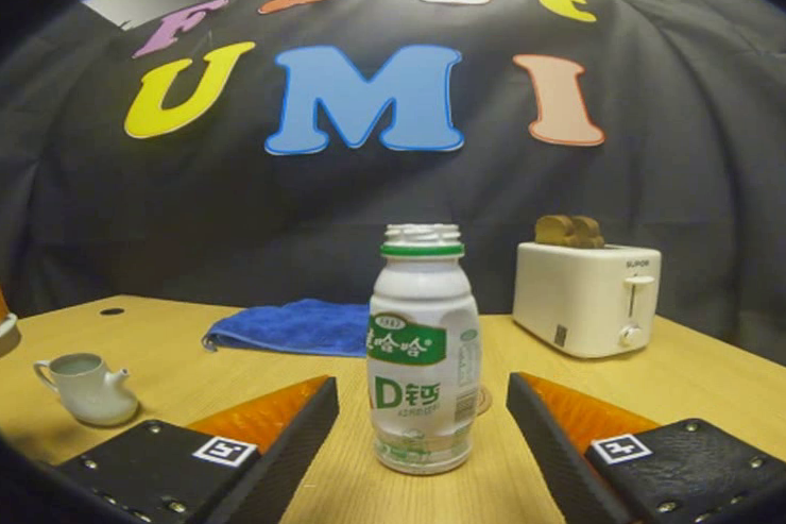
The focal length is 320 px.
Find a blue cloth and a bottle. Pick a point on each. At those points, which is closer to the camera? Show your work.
Blue cloth: at (318, 327), depth ≈ 41.2 cm
Bottle: at (422, 311), depth ≈ 15.3 cm
Comparison: 15.3 < 41.2
Closer: bottle
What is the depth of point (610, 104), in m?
0.465
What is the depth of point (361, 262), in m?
0.556
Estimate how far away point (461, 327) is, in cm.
15.7
